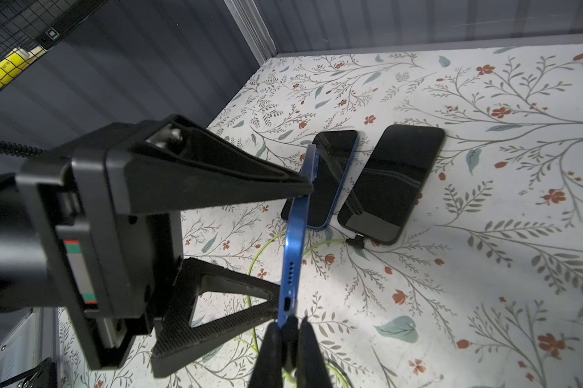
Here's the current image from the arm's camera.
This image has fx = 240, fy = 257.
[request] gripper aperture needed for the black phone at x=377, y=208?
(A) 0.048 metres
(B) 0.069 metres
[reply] B
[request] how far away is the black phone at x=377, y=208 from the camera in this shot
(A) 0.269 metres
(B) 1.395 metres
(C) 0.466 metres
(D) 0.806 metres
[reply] A
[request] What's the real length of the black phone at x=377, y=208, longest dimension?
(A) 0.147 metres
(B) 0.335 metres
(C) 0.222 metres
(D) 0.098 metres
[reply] A
